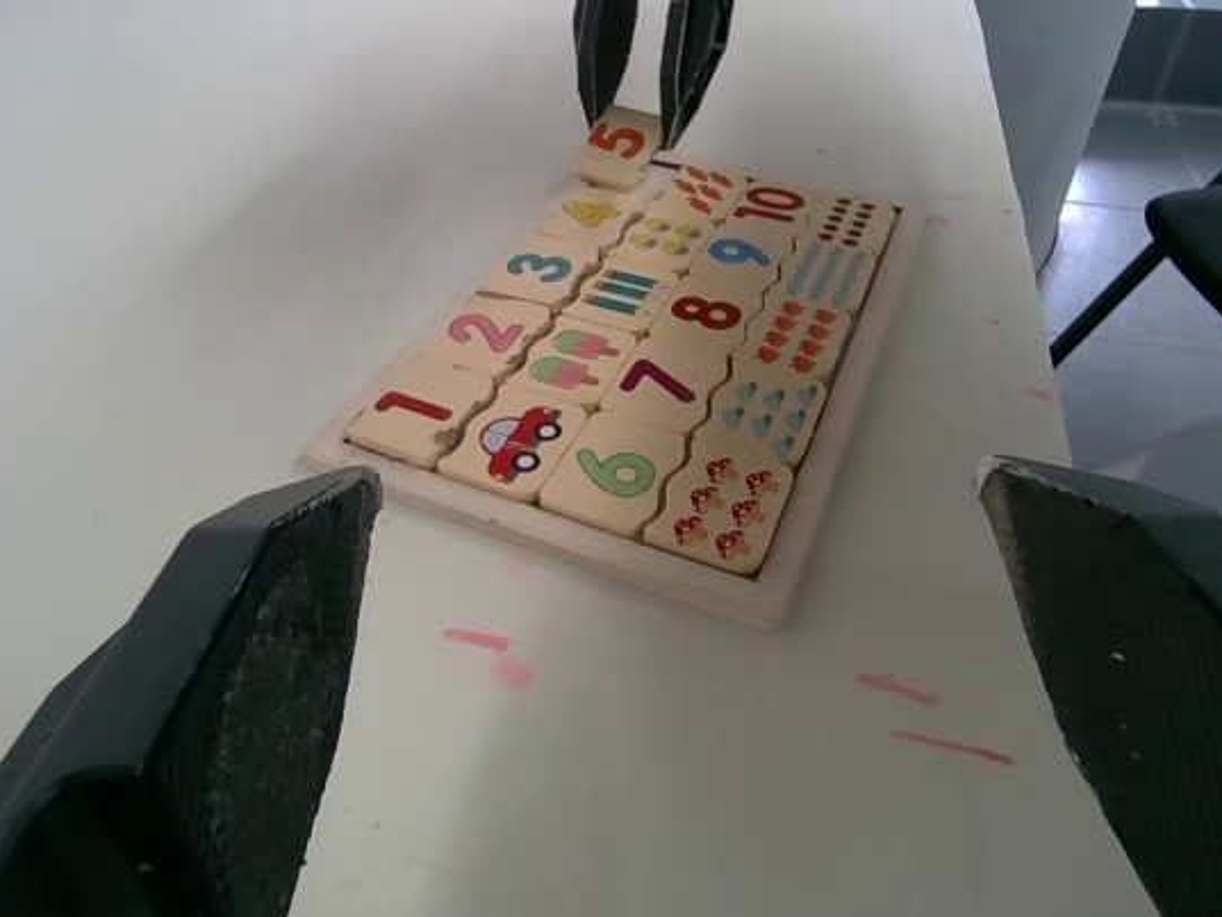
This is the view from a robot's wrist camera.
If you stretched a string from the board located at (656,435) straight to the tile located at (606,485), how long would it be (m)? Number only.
0.022

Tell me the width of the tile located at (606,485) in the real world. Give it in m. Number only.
0.026

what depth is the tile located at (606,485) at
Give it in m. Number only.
0.223

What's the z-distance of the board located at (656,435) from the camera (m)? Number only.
0.236

